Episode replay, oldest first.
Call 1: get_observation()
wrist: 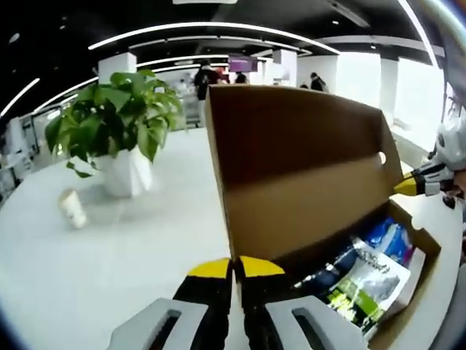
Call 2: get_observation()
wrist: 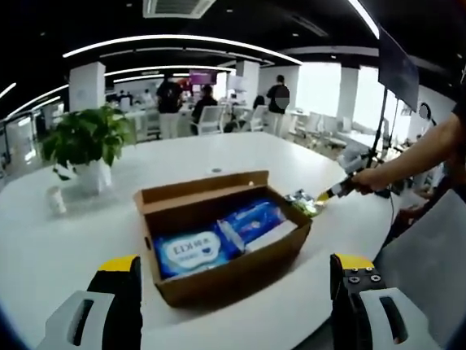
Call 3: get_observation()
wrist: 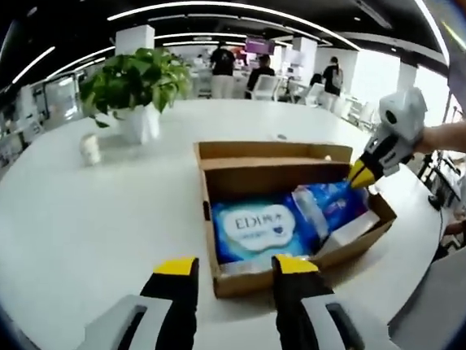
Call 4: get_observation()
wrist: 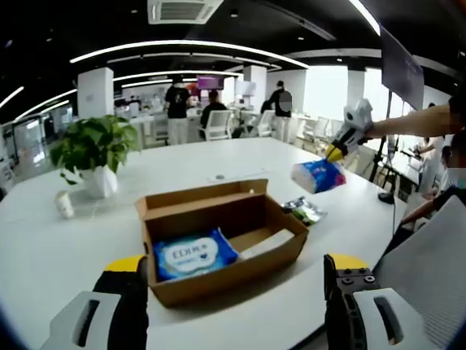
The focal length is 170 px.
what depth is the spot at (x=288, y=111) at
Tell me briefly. 354.8cm from the camera.
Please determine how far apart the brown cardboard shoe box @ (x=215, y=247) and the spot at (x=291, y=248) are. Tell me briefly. Roughly 15.1cm.
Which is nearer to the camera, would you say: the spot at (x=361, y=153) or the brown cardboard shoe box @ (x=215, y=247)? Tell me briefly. Looks like the brown cardboard shoe box @ (x=215, y=247).
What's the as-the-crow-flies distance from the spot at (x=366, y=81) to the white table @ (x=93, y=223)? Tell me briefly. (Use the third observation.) Around 626.7cm.
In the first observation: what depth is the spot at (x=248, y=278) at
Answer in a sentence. I'd estimate 7.8cm.
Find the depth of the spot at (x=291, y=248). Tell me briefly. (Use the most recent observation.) Approximately 28.9cm.
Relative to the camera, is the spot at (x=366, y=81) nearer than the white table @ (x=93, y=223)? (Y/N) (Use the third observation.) N.
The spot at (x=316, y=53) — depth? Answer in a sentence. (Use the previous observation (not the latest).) That's 516.2cm.
